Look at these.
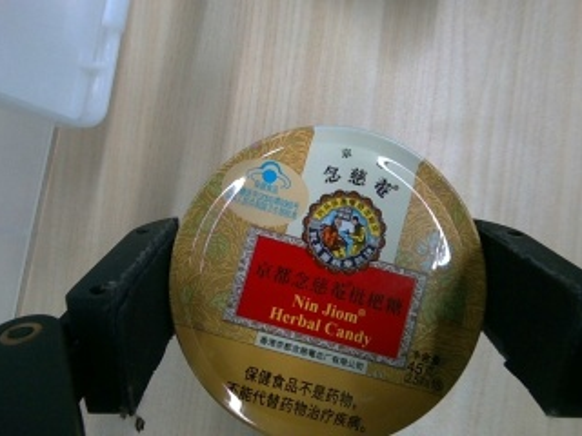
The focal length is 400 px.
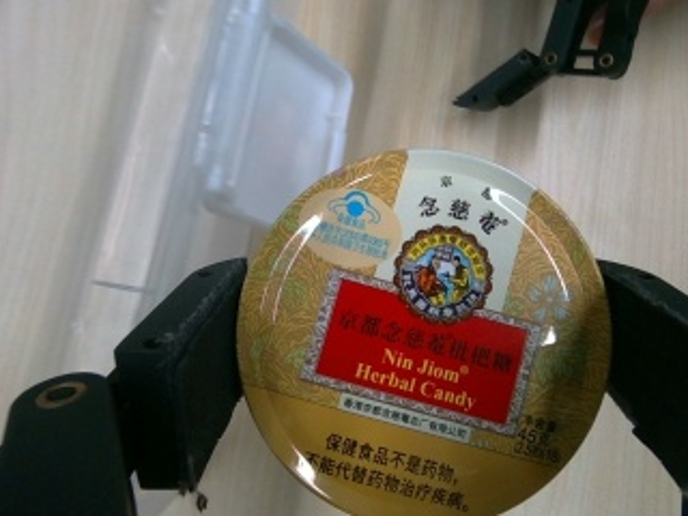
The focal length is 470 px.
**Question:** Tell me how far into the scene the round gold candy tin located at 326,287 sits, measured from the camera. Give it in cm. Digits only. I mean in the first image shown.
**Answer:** 7.9

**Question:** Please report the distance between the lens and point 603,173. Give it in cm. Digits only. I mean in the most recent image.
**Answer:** 23.1

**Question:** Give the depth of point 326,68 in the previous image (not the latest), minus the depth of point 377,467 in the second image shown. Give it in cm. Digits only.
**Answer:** 7.2

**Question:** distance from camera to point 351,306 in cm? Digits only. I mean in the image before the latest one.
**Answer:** 7.9

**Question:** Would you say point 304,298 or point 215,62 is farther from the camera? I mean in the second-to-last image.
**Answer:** point 215,62

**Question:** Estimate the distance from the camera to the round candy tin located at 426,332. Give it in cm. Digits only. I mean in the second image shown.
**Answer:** 7.9

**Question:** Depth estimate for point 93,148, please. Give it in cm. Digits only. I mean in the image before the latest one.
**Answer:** 14.4

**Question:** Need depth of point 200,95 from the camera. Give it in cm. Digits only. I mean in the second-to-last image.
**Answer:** 14.8

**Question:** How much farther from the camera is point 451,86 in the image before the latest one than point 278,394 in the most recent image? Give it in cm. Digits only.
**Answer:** 7.2

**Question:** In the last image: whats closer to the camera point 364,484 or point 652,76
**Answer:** point 364,484

